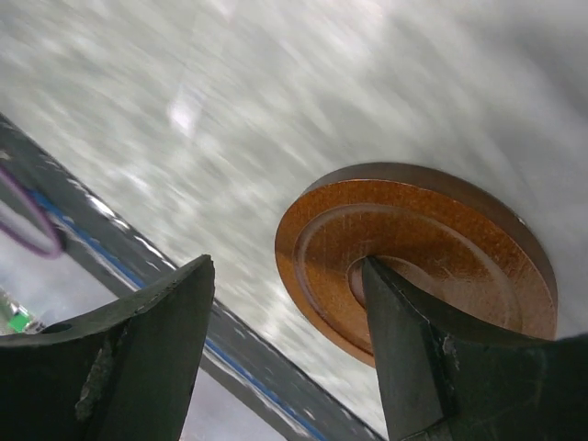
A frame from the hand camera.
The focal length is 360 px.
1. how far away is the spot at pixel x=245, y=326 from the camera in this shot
24.7 cm
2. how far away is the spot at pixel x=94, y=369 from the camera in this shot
6.4 cm
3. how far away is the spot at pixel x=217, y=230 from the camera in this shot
19.9 cm
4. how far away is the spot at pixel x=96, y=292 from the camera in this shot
35.9 cm
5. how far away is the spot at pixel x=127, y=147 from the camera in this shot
19.7 cm
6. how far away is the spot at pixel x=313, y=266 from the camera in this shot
16.3 cm
